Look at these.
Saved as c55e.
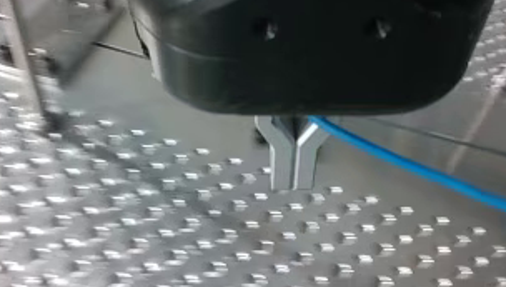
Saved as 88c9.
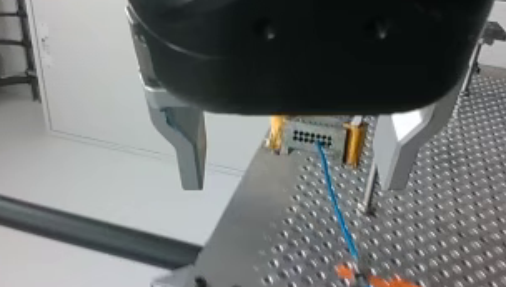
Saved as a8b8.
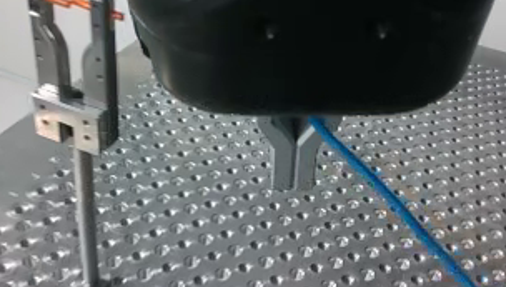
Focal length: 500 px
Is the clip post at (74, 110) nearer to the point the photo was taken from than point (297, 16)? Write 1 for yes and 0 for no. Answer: 0
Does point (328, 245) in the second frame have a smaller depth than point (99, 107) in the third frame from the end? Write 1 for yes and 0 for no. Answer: 0
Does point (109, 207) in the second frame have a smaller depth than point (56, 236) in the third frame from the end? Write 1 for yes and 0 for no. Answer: 0
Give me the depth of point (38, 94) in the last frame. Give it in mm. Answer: 200 mm
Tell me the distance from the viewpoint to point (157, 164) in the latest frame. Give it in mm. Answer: 366 mm
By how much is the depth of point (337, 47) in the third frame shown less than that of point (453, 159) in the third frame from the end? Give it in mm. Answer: 234 mm
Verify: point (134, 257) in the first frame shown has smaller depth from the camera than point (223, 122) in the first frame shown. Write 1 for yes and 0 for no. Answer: 1
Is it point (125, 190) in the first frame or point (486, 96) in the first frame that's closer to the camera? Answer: point (125, 190) in the first frame
